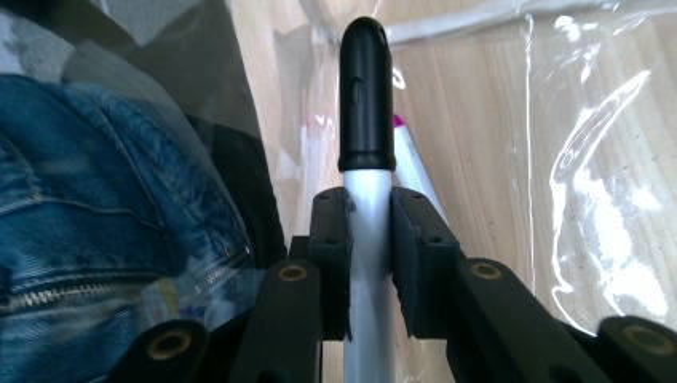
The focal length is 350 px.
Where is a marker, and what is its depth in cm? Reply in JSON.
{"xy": [409, 171], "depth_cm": 18.6}
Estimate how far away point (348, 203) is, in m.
0.102
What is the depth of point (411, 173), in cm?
18.6
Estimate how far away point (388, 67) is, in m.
0.114
